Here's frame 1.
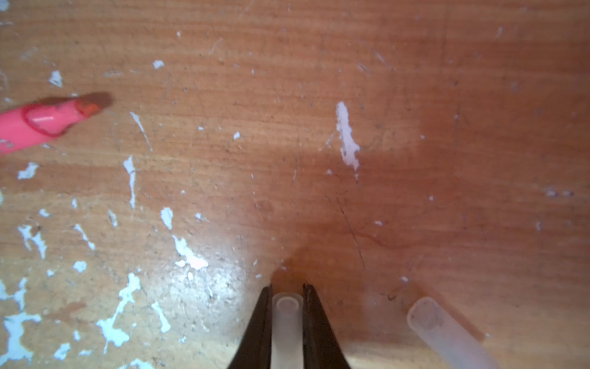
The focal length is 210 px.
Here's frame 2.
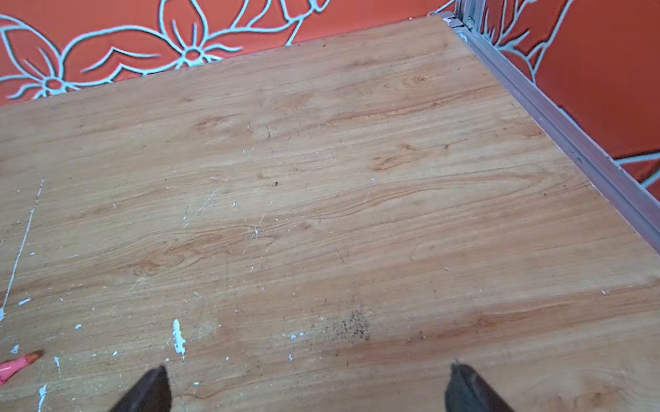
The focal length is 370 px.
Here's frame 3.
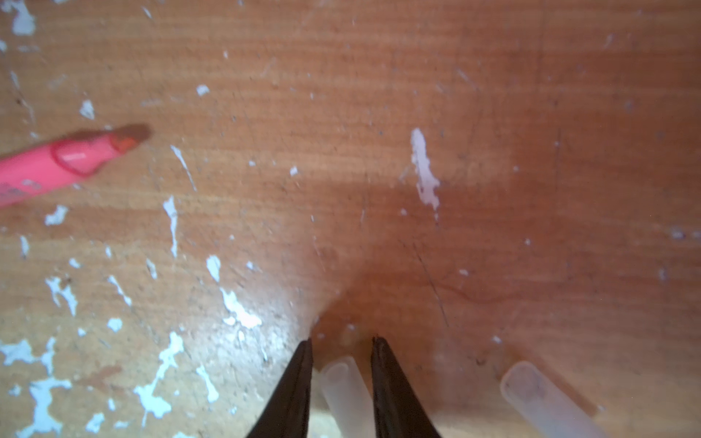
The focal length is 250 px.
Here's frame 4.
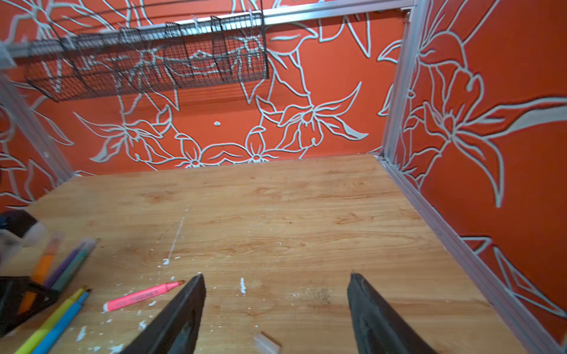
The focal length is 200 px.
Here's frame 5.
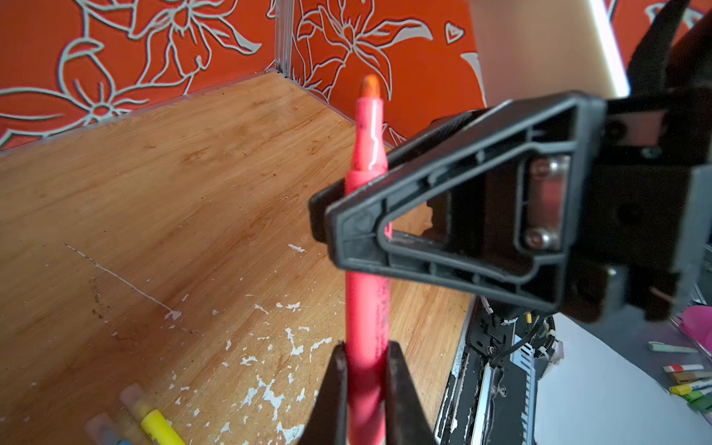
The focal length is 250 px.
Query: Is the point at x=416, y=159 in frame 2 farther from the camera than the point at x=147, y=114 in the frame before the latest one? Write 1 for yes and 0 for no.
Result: 0
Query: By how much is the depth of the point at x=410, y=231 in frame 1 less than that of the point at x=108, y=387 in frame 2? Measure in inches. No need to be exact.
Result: 7 inches
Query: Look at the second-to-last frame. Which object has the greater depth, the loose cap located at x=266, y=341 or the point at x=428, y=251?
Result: the point at x=428, y=251
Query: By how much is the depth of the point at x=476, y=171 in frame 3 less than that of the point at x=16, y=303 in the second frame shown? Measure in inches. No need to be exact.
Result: 9 inches
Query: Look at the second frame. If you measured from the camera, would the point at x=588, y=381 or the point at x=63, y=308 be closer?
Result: the point at x=588, y=381
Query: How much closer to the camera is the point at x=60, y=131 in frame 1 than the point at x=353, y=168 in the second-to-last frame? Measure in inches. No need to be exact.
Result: 20 inches
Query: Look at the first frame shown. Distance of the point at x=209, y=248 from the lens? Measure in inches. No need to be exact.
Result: around 4 inches
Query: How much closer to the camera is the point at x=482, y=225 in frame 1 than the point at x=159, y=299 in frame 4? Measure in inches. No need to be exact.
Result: 10 inches
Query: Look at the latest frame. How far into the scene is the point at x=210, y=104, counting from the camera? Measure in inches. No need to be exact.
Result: around 22 inches
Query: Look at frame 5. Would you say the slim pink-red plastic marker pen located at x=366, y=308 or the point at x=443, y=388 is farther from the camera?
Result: the point at x=443, y=388
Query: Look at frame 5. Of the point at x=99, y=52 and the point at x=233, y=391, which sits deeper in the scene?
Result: the point at x=99, y=52
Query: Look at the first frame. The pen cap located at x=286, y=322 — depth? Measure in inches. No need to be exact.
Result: around 4 inches
